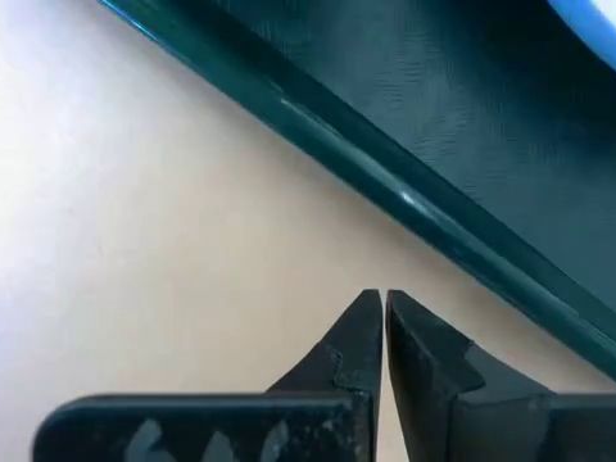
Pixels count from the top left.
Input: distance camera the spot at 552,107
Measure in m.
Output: ~0.132 m
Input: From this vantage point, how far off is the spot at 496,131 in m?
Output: ~0.133 m
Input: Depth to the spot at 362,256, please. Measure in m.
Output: ~0.138 m
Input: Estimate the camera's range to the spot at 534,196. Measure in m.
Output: ~0.135 m
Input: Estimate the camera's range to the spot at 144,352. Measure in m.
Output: ~0.137 m
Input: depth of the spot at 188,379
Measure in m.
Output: ~0.138 m
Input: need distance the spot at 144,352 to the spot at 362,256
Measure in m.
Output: ~0.077 m
